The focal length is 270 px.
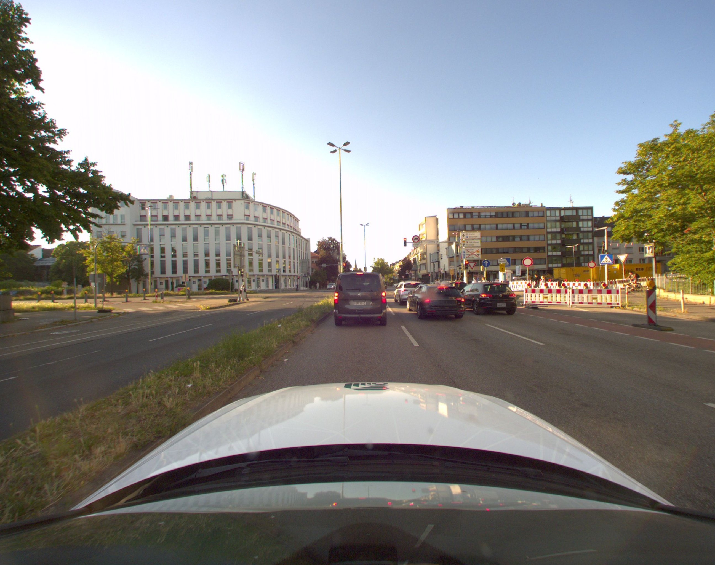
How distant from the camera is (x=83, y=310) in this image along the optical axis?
2285 cm

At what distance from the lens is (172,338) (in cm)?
806

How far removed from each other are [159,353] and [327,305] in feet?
28.3

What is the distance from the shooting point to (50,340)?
9016 mm

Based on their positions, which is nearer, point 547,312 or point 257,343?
point 257,343

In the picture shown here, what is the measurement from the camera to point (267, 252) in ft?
214

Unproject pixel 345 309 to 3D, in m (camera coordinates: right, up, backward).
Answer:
(-0.58, -0.95, -9.02)

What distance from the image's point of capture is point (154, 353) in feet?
20.3

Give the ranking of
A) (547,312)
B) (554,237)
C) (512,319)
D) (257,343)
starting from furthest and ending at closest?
(554,237) → (547,312) → (512,319) → (257,343)

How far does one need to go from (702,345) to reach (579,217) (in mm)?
73615

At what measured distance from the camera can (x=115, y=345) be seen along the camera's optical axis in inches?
296

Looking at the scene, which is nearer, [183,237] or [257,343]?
[257,343]

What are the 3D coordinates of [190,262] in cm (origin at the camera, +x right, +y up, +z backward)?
(-3881, 403, -6034)

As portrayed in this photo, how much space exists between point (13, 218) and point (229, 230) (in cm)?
4847

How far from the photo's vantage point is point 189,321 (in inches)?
483

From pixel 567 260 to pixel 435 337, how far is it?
73.7 m

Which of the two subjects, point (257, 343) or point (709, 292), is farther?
point (709, 292)

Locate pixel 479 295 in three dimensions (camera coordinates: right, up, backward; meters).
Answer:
(5.20, -0.65, -11.91)

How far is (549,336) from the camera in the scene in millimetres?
7104

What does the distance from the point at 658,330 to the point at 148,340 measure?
49.0 ft

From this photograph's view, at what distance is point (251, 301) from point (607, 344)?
25.7m

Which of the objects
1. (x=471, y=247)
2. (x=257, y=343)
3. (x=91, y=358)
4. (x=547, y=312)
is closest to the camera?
(x=257, y=343)

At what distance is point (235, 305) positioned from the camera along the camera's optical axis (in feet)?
73.3
